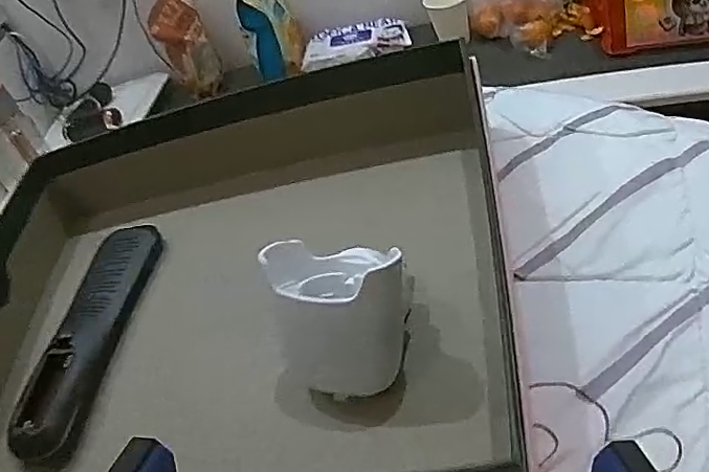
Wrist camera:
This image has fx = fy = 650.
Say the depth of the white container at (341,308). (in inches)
Approximately 8.8 inches

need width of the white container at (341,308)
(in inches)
Approximately 1.8 inches

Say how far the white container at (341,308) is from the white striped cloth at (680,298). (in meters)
Approximately 0.136 meters

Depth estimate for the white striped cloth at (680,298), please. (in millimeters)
Approximately 242 millimeters

